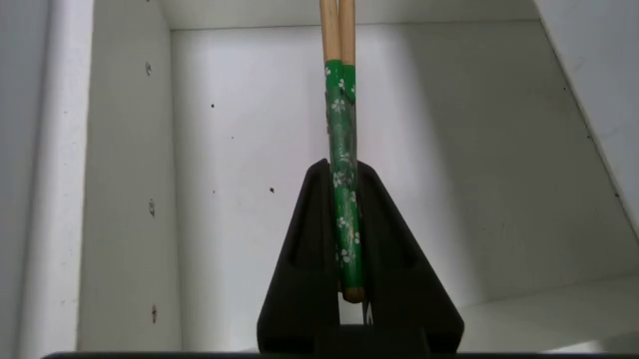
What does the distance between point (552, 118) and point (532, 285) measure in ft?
0.533

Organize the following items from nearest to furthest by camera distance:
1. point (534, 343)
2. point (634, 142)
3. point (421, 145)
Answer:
point (634, 142) < point (534, 343) < point (421, 145)

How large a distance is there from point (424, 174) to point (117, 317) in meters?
0.245

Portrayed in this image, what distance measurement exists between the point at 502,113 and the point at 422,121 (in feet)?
0.269

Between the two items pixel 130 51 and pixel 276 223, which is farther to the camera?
pixel 276 223

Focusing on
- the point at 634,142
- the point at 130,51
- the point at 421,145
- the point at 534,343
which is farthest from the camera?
the point at 421,145

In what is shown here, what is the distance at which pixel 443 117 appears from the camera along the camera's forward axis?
31.0 cm

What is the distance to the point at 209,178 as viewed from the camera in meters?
0.271

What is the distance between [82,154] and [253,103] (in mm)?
176

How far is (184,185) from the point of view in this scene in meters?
0.267

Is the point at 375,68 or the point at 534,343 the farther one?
the point at 375,68

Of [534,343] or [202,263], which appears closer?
[534,343]

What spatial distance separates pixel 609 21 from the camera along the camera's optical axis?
0.105 meters

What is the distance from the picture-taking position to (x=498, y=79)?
12.79 inches

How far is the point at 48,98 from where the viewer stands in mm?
135

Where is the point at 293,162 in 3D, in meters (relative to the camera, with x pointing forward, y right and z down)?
(0.280, -0.020, -0.016)

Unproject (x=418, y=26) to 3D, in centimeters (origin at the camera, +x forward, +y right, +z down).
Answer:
(33.6, 10.6, -16.0)

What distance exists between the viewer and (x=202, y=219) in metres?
0.260

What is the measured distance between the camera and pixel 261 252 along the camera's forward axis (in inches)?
10.08

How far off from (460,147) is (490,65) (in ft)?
0.330

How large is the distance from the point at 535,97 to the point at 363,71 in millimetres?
173

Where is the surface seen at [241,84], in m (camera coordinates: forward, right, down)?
(0.297, -0.068, -0.088)

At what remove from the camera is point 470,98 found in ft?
1.042
